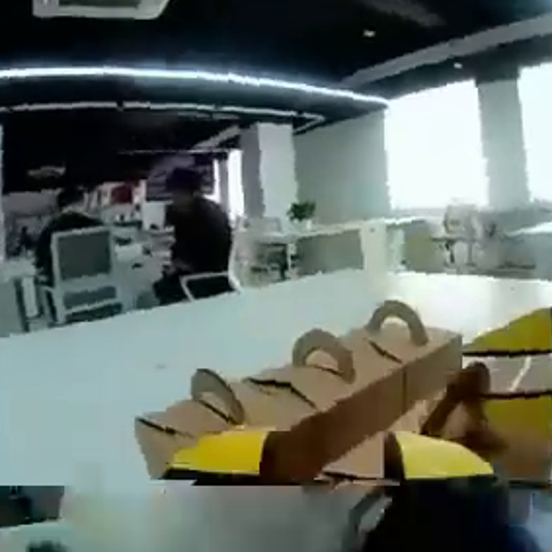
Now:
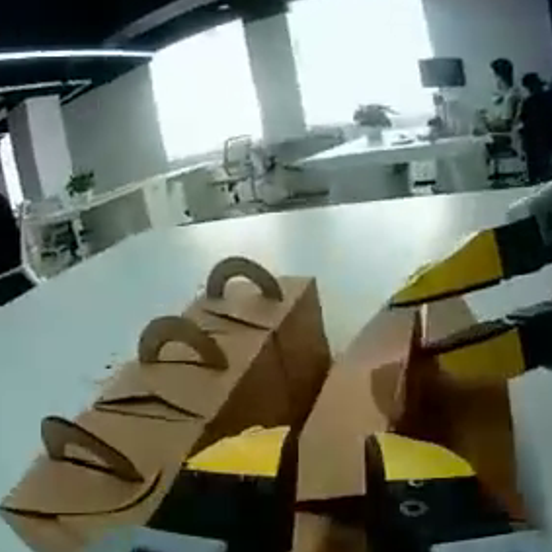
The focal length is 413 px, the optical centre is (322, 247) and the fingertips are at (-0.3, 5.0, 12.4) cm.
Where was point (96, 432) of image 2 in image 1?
[234, 394]
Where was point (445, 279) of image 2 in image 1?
[506, 339]
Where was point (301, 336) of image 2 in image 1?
[430, 378]
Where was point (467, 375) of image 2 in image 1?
[503, 423]
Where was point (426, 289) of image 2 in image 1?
[486, 345]
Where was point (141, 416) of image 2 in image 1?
[273, 395]
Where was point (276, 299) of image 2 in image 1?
[419, 343]
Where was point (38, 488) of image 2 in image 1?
[172, 415]
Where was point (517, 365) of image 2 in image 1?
[550, 427]
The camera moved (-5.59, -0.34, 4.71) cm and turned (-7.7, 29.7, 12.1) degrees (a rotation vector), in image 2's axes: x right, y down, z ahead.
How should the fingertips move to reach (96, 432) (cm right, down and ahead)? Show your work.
In image 1: (234, 394)
Lens distortion: too large to triangulate
Estimated depth ≈ 18.7 cm
Right of the camera ≈ -12.5 cm
Down from the camera ≈ 10.2 cm
From the fingertips = (right, down, depth) - fingertips = (-12.5, 10.2, 18.7) - (-0.3, 5.0, 12.4) = (-12.2, 5.2, 6.3) cm
Between the fingers? no
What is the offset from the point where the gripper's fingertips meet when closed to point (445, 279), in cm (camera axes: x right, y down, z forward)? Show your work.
In image 1: (506, 339)
Lens distortion: too large to triangulate
Estimated depth ≈ 15.7 cm
Right of the camera ≈ 4.9 cm
Down from the camera ≈ 1.3 cm
From the fingertips = (right, down, depth) - fingertips = (4.9, 1.3, 15.7) - (-0.3, 5.0, 12.4) = (5.2, -3.7, 3.3) cm
Between the fingers? no
